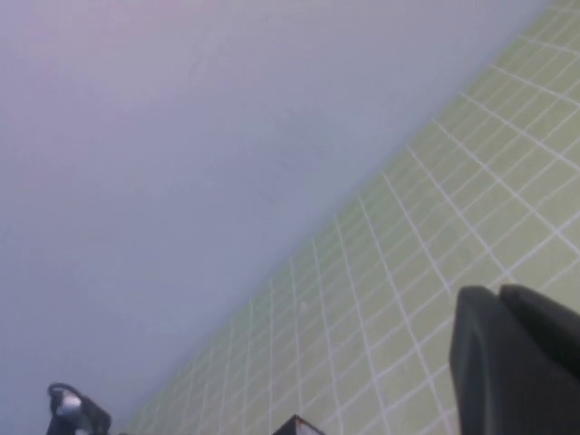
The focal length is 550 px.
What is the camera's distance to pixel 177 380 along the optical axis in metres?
0.907

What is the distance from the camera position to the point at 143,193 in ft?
2.535

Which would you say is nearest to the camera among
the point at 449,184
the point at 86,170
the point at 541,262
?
the point at 541,262

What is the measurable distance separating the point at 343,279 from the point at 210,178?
0.245 meters

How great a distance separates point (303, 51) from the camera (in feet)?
2.308

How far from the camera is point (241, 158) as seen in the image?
0.756 meters

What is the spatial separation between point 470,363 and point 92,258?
79.5 cm

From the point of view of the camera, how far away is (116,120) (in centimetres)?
72.7

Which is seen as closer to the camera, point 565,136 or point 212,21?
point 565,136

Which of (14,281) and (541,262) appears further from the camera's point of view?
(14,281)

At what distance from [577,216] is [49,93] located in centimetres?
62.3

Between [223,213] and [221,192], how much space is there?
33 mm

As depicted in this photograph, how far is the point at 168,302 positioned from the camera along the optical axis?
2.829 feet

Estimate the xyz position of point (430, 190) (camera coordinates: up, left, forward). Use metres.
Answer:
(0.044, -0.162, 0.629)

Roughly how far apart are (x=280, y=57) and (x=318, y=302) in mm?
314

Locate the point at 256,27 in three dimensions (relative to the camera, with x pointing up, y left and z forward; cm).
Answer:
(25.2, 3.9, 68.9)

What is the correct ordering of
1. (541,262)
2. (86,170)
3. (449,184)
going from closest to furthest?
(541,262), (449,184), (86,170)

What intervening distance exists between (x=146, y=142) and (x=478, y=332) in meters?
0.698

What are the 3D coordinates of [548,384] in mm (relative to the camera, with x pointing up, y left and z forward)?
(-20, -34, 73)

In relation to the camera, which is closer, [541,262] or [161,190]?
[541,262]

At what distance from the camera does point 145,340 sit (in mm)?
898

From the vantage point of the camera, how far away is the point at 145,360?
3.018 feet

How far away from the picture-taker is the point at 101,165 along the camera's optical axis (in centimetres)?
75.3
